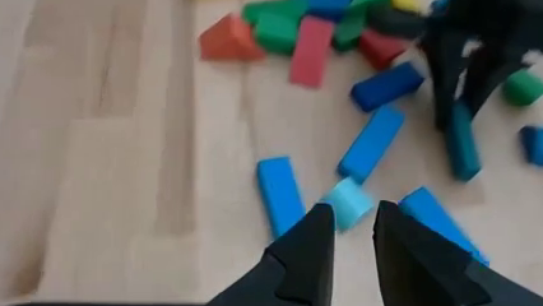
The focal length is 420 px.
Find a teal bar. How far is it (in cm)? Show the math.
Pixel: (459, 144)
Edges: (453, 103), (467, 181)
Span in the image = sqrt((467 - 453)**2 + (181 - 103)**2) = 79 px
Physical span ~ 7.0 cm
Depth = focal length * physical span / span in the image = 420 * 7.0 / 79 = 37.2 cm
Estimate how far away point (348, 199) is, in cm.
30.6
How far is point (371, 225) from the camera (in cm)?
31.7
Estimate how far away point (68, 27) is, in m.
0.365
